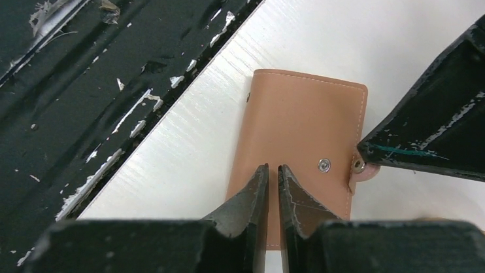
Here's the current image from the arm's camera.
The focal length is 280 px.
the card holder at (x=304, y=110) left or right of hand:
right
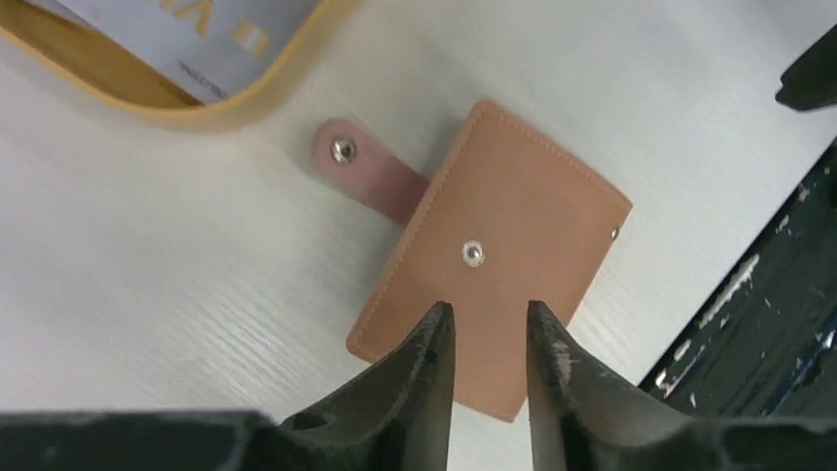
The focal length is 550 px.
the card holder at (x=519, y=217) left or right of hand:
right
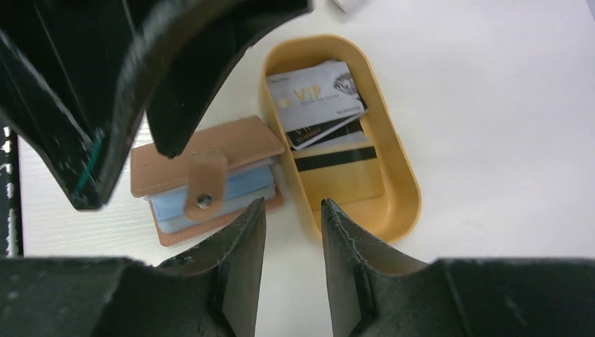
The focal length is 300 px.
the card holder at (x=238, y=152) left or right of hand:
left
